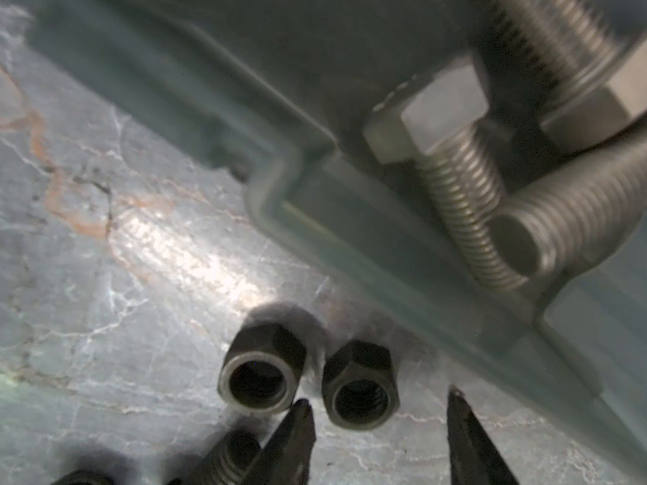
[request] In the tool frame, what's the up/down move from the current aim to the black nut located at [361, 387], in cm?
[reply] 0.5 up
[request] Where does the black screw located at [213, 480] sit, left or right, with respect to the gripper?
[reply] left
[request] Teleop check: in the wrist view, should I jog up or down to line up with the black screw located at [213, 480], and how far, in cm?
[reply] 1.1 down
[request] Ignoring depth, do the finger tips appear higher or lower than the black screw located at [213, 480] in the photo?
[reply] higher
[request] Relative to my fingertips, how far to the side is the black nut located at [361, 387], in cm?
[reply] 0.8 to the left
